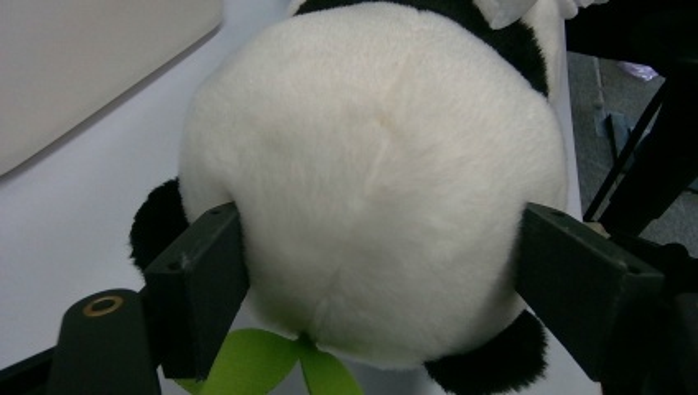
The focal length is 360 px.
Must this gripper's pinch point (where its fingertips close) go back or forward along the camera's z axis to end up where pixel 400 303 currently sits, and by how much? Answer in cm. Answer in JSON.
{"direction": "back", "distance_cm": 2.7}

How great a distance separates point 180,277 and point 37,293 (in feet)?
0.563

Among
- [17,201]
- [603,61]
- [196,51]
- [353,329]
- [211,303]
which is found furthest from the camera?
[603,61]

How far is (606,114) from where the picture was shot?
135.9 cm

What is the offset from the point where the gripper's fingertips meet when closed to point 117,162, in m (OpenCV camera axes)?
(-0.156, -0.030, 0.112)

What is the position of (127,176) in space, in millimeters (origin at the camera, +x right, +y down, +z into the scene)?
(-137, -13, 219)

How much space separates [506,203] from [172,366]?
0.080 meters

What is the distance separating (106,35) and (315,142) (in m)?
0.218

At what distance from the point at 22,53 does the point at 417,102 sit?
221mm

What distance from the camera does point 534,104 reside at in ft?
0.311

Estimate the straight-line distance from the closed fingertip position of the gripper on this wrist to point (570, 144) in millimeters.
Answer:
225

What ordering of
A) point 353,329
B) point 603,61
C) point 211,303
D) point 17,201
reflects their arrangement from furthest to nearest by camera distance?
point 603,61, point 17,201, point 353,329, point 211,303

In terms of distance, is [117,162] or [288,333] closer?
[288,333]

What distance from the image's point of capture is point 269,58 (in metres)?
0.094

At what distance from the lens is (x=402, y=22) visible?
9.9 centimetres

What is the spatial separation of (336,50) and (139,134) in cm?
20.4

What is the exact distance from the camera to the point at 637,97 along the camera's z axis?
1.420 m

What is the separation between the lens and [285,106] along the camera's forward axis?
8.8cm

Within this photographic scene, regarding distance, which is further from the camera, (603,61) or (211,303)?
(603,61)

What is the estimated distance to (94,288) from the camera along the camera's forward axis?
178mm

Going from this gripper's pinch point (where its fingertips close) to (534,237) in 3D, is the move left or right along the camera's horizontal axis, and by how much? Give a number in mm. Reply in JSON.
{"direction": "right", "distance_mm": 35}

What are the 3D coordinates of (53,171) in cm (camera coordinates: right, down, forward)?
(-18.1, -1.6, 21.7)

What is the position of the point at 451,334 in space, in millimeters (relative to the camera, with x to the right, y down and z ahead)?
(26, 35, 90)

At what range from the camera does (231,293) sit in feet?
0.275

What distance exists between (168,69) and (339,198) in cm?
26.2

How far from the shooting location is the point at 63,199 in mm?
207

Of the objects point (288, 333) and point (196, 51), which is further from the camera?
point (196, 51)
